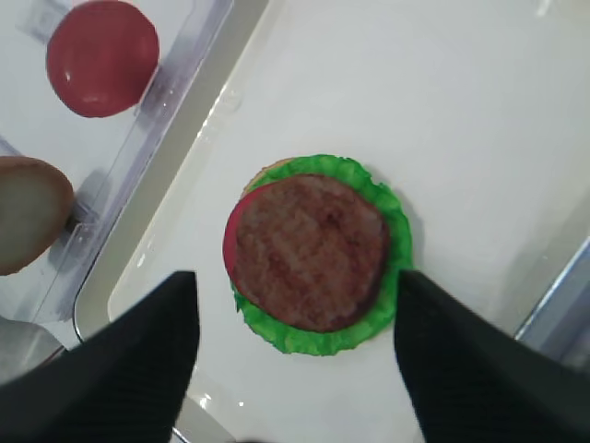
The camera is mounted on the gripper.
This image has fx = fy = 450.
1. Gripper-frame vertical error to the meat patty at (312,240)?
down: 40 millimeters
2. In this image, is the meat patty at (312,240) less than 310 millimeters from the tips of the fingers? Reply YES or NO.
YES
